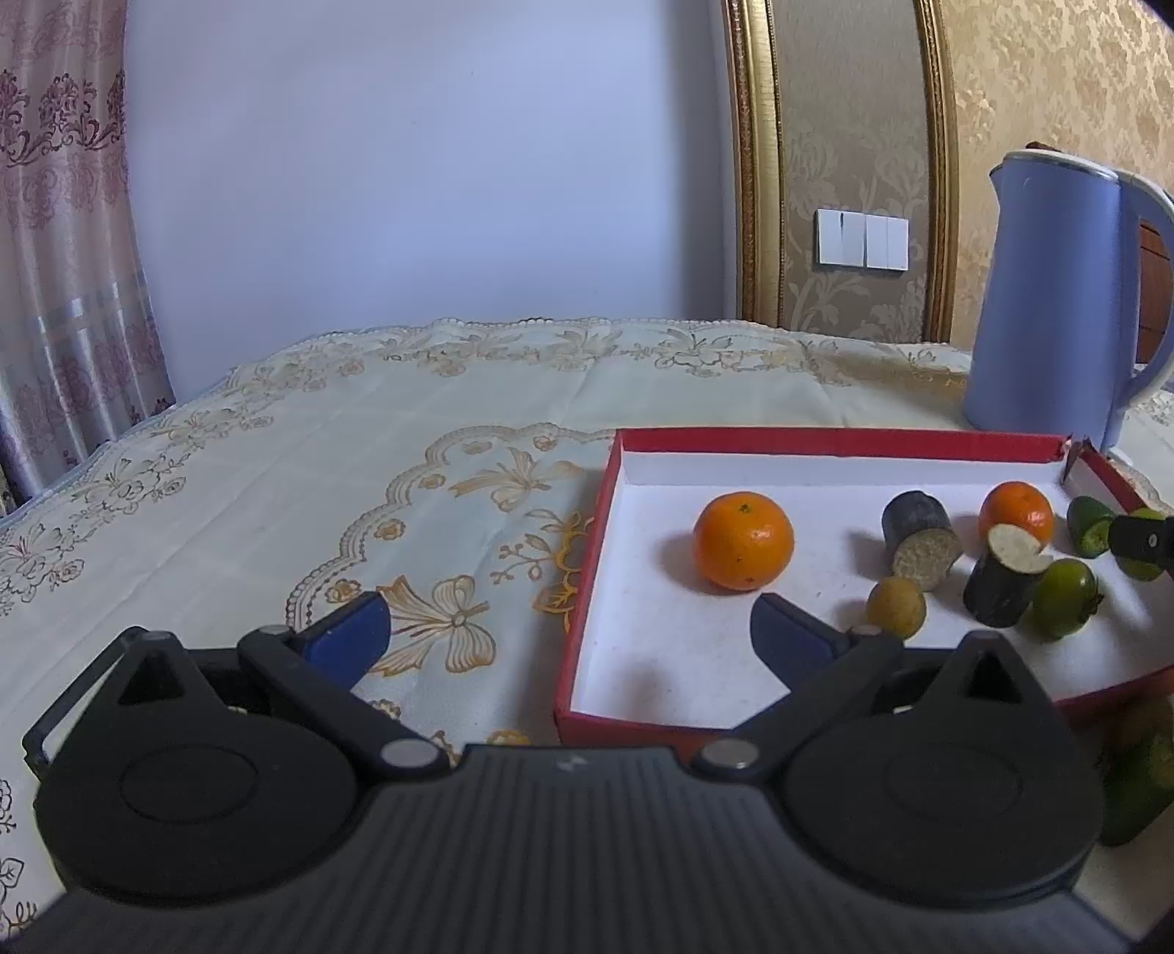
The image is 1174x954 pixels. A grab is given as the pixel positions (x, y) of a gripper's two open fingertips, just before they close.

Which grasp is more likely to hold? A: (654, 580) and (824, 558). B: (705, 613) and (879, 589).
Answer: A

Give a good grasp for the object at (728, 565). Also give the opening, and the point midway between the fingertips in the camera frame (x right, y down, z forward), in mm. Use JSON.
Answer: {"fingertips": [[679, 573], [800, 560]], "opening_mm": 57, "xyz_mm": [75, 45, 229]}

